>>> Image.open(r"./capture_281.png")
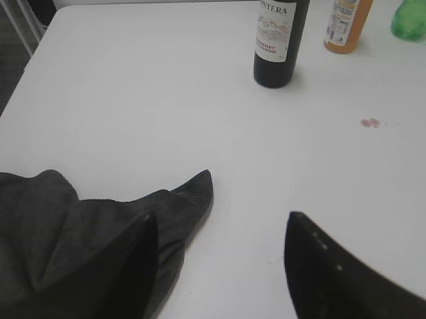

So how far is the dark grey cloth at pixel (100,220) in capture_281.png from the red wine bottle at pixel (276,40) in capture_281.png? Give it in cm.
27.9 centimetres
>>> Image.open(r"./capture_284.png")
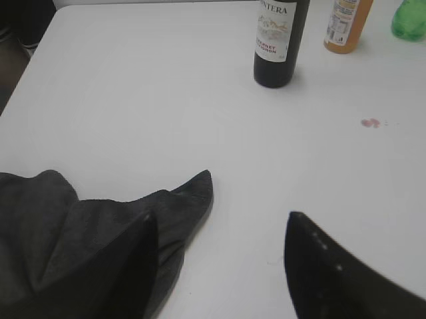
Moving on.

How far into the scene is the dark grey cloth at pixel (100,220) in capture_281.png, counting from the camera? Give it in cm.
30.1 centimetres
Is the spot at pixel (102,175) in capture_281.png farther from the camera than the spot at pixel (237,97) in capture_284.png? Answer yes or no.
no
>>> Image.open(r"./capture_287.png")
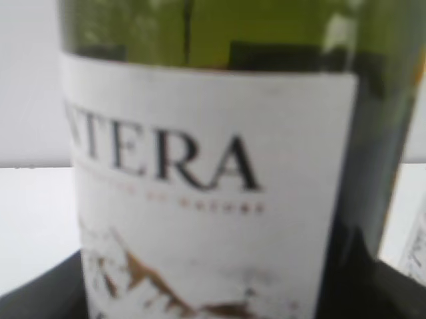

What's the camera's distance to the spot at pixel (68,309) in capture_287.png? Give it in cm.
6.3 centimetres
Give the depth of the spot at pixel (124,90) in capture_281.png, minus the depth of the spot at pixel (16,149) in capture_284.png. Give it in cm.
7.3 centimetres
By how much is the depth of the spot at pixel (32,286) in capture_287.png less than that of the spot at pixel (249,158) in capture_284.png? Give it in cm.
31.3 centimetres
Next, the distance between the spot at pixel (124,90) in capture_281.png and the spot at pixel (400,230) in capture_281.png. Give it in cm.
38.0 centimetres
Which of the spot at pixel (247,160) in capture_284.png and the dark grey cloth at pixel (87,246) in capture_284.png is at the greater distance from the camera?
the spot at pixel (247,160) in capture_284.png
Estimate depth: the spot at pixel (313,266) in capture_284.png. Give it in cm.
9.2 centimetres
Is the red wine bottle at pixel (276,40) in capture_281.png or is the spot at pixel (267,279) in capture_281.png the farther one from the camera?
the red wine bottle at pixel (276,40) in capture_281.png
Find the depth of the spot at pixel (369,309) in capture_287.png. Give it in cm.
7.1 centimetres
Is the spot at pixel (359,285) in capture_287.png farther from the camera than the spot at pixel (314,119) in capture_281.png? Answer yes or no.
no
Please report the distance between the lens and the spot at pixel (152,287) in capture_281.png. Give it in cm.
11.1 centimetres
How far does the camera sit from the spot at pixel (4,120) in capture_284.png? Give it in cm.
42.3 centimetres
